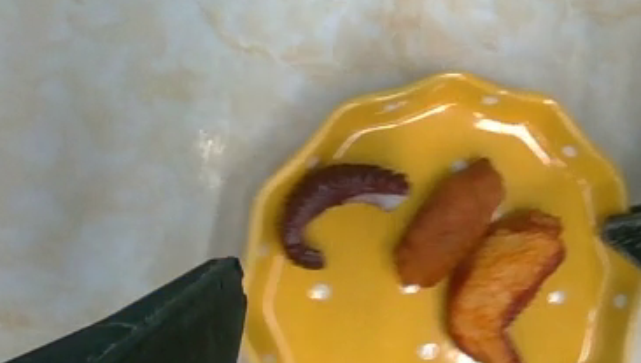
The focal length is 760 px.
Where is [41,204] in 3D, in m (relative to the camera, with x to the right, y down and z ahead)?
(-0.110, 0.009, 0.326)

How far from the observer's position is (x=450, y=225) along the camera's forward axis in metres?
0.335

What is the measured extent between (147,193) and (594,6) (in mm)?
233

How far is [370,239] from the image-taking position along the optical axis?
0.340 meters

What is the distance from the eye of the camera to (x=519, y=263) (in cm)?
33.4

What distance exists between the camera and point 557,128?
349mm

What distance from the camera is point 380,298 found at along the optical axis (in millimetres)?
343

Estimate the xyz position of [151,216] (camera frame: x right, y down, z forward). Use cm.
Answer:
(-6.9, 1.5, 33.4)

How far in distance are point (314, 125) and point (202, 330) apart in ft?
0.719

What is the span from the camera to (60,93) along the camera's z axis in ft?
1.069

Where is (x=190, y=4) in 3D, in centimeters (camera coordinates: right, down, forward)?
(-5.3, -7.5, 33.3)

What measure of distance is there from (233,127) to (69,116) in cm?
6.5

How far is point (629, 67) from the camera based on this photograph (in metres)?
0.374

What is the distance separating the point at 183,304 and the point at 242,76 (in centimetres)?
22.4

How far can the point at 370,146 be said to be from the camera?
338 mm

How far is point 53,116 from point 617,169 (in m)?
0.254

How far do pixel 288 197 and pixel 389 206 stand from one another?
0.148ft

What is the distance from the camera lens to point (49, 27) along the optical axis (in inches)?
12.76
